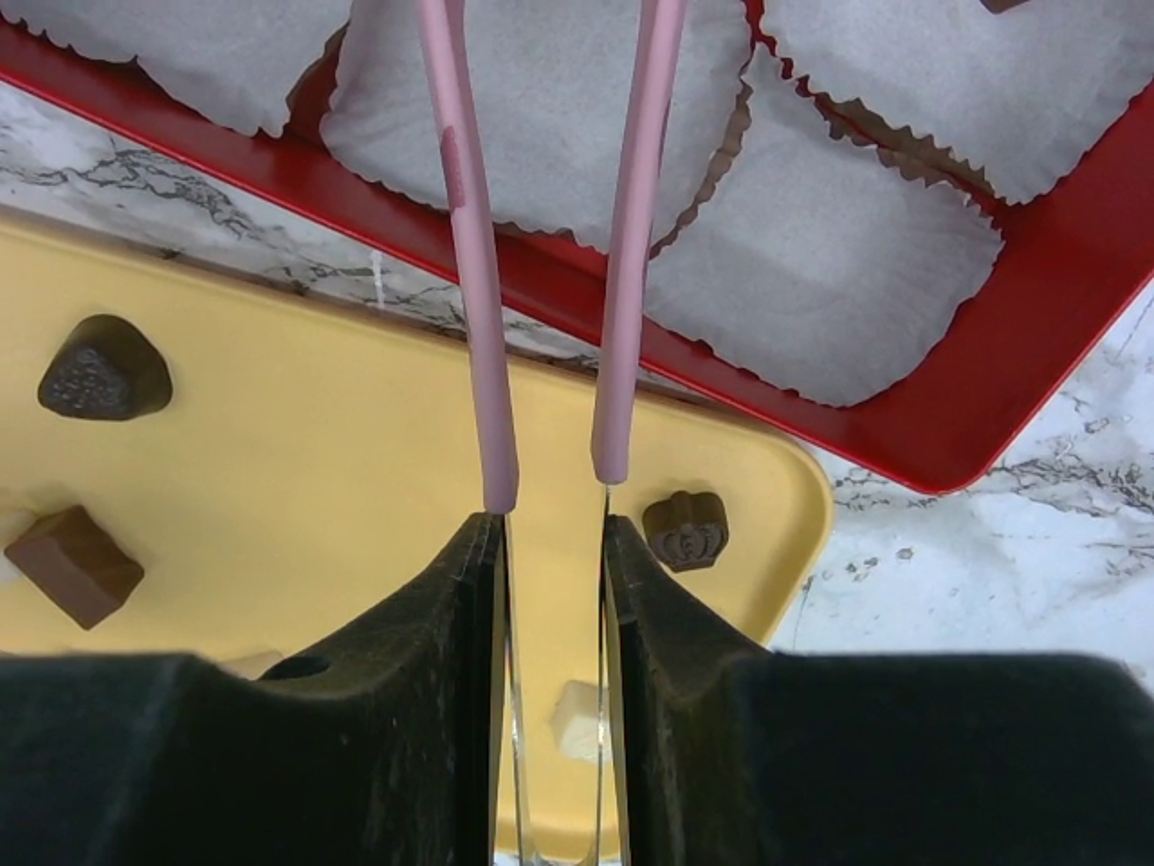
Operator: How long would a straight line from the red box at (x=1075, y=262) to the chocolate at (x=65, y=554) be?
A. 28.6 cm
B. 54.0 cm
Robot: A
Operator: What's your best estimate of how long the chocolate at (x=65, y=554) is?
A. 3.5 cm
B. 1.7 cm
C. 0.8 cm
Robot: A
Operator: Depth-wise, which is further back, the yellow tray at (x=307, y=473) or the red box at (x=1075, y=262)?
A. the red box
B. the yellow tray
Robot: B
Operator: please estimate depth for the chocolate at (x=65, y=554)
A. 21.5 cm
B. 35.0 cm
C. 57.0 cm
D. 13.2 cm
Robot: A
